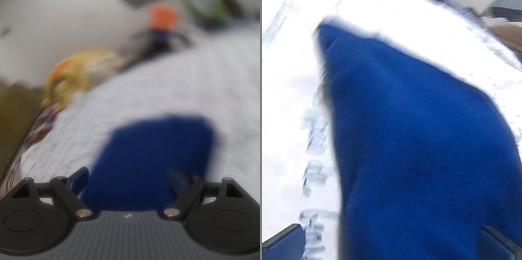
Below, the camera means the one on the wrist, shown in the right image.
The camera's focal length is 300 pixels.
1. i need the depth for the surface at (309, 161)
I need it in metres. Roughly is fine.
Around 0.19 metres.
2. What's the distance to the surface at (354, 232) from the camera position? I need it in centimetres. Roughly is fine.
Looks like 15 centimetres.
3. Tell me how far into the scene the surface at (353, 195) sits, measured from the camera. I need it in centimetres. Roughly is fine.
About 17 centimetres from the camera.
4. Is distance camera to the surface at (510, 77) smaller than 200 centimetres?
yes
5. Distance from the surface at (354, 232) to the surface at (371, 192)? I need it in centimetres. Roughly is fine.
Roughly 3 centimetres.
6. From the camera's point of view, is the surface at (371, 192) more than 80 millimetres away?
yes
